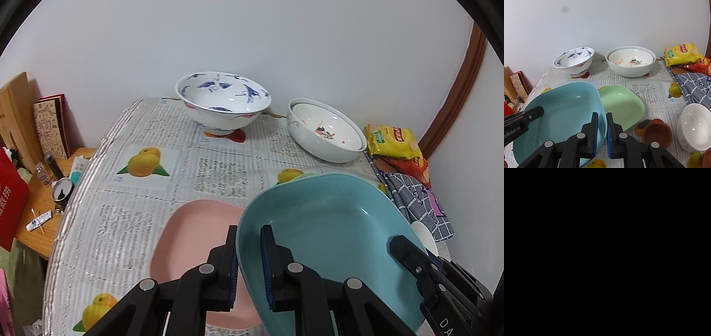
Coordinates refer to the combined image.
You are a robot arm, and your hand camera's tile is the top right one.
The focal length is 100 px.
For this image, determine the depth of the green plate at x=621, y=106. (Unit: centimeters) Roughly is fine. about 29 centimeters
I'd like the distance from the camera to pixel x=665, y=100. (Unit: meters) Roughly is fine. about 0.29 meters
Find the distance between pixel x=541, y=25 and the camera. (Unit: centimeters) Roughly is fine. about 40 centimeters
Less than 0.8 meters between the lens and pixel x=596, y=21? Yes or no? yes
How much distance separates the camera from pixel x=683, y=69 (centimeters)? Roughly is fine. about 38 centimeters
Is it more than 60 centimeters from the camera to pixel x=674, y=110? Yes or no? no
